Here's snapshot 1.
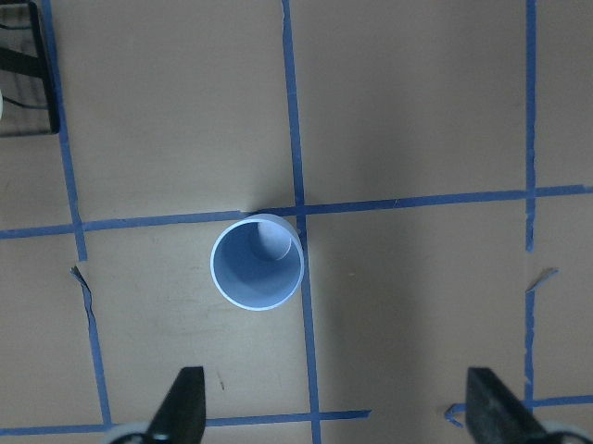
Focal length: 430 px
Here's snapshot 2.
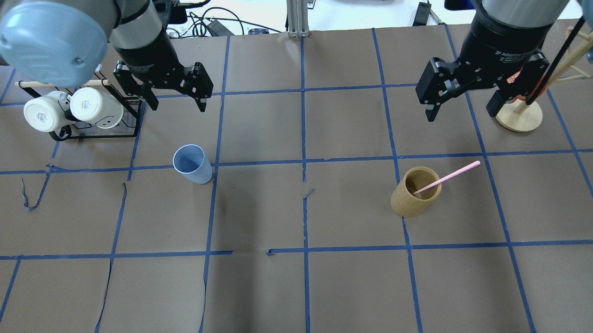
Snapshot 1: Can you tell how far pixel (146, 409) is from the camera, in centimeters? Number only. 46.9
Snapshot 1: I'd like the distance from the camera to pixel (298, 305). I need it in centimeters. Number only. 44.0
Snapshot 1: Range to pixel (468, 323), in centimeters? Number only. 44.1
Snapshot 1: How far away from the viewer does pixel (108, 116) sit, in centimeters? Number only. 40.3
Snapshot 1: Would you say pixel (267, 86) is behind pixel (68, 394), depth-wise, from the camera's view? No
